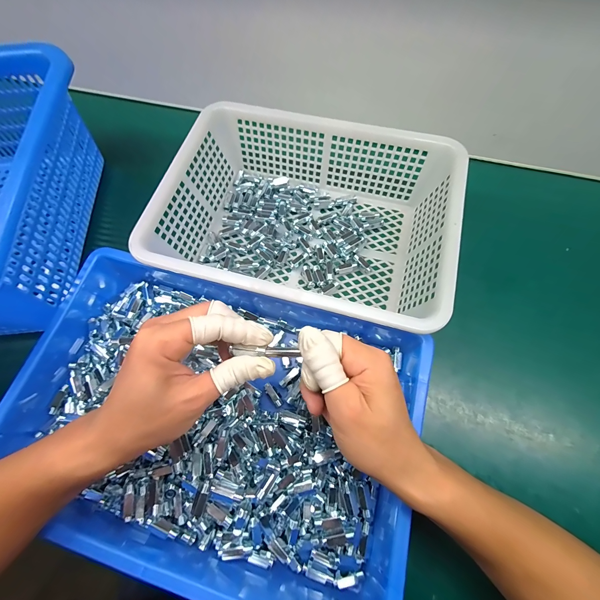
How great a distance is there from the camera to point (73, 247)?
347 mm

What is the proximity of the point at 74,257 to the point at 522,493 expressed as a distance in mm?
552

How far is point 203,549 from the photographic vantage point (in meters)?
0.235

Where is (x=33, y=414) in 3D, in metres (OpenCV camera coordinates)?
(-0.262, 0.113, 0.274)

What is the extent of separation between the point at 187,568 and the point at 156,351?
197 millimetres

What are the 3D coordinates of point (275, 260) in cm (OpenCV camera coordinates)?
(-3.2, -5.1, 35.5)

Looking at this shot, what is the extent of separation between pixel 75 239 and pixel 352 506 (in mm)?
433

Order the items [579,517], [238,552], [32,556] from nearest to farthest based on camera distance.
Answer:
[238,552] → [579,517] → [32,556]

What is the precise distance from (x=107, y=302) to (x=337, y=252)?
28.1 centimetres

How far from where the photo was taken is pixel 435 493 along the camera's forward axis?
0.572ft

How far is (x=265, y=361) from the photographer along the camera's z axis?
193 millimetres

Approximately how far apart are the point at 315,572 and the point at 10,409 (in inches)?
12.24

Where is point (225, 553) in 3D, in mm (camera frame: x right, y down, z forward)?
(-61, 209, 229)

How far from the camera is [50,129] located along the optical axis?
288mm

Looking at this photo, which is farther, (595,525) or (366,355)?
(595,525)

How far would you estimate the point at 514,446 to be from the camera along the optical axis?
0.277 meters

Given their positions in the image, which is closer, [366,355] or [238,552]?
[366,355]

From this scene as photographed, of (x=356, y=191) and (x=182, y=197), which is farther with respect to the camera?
(x=356, y=191)

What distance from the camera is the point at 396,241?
36.3 centimetres

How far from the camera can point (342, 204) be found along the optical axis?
15.02 inches

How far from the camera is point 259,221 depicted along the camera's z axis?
1.221 feet

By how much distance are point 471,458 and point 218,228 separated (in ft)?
1.299

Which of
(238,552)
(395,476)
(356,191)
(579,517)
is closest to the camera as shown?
(395,476)
